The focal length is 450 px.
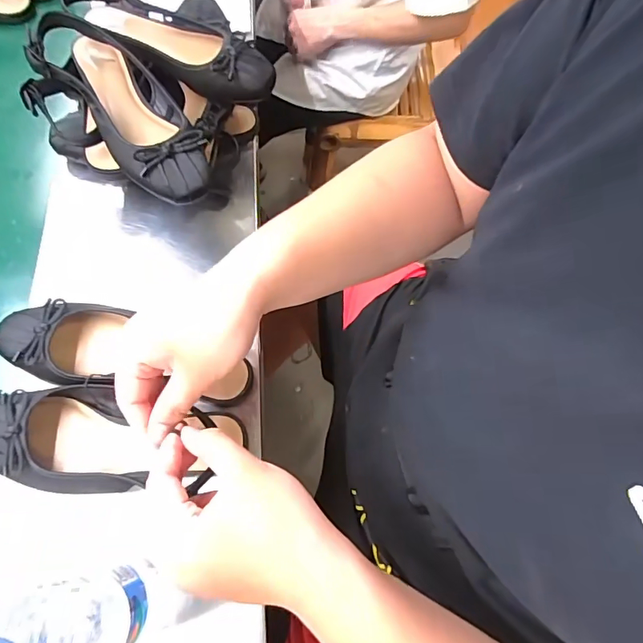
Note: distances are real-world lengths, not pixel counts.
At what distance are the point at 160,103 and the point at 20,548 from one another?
0.445 m

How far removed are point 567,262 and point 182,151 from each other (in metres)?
0.351

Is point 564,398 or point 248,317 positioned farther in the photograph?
point 248,317

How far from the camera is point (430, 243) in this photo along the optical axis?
41.4cm

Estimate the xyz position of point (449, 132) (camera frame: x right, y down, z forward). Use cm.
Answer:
(10.2, -15.3, 37.1)

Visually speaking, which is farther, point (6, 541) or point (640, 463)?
point (6, 541)

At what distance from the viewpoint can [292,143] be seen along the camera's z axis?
1.501 meters

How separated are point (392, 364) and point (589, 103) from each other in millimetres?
254

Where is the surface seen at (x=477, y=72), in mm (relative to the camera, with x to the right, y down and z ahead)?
(116, -186, 344)

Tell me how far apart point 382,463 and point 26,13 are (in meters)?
0.858

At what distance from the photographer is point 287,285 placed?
339 mm

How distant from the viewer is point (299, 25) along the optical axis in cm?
82.2

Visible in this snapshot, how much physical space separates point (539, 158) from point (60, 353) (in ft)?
1.424

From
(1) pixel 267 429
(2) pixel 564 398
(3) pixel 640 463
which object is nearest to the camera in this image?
(3) pixel 640 463

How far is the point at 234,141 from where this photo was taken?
540mm

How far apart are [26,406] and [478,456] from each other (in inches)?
14.47

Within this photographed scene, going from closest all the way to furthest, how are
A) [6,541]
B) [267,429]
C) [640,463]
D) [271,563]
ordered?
[640,463], [271,563], [6,541], [267,429]

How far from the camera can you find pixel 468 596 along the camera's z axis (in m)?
0.353

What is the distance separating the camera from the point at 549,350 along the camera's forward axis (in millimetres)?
241

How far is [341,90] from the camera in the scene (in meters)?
0.885

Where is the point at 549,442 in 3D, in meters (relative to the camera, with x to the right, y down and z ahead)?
(0.116, 0.062, 0.237)

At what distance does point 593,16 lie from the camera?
24.3 cm

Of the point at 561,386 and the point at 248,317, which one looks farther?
the point at 248,317
